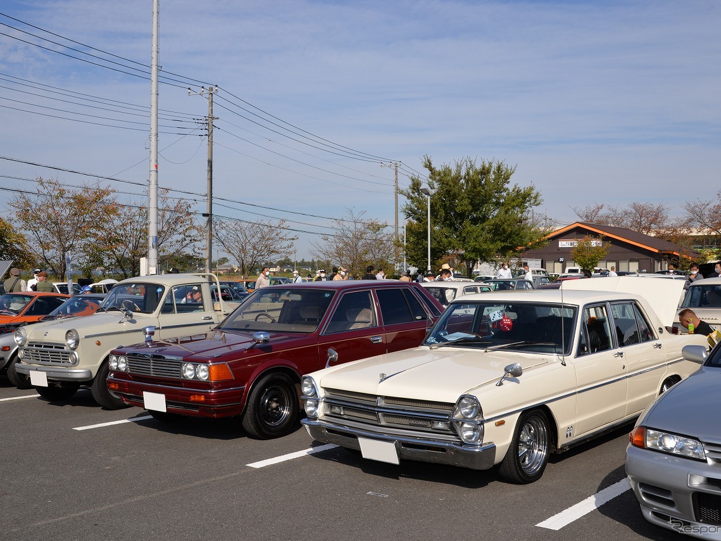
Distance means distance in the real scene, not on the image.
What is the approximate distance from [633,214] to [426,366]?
77.9 metres

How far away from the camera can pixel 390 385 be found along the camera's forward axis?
5437mm

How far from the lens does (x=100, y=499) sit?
17.2 ft

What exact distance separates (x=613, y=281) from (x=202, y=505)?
701 centimetres

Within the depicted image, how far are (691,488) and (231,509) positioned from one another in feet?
10.2

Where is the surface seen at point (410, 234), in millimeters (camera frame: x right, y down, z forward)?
(2760, -2012, 37230)

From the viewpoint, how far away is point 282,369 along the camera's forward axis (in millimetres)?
7376

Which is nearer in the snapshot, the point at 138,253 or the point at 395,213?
the point at 138,253

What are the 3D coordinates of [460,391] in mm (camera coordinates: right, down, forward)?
(758, 915, 5113)

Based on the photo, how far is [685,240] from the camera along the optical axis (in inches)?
2313

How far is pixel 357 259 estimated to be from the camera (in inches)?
1986

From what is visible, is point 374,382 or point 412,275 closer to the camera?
point 374,382

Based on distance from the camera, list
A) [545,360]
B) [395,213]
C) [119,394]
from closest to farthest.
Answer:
[545,360]
[119,394]
[395,213]

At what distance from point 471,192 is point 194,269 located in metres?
19.5

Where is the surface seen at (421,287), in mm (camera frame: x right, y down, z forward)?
(854, 237, 9483)

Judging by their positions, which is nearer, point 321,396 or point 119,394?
point 321,396

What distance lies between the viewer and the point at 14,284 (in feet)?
49.6

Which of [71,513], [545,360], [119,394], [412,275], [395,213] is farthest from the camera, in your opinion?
[395,213]

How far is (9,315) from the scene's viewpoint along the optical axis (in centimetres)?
1223

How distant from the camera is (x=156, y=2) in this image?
18.5 metres

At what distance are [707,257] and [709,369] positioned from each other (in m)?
49.7

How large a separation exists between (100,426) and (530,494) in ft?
17.0

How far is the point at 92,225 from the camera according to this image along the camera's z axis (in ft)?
117
